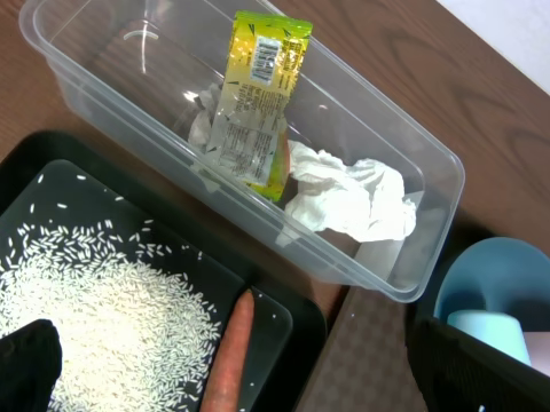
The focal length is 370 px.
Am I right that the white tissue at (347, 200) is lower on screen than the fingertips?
No.

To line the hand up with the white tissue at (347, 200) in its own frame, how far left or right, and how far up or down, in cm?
Move the gripper 9.5 centimeters to the right and 5.8 centimeters down.

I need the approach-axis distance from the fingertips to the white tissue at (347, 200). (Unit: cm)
Approximately 20.5 centimeters.

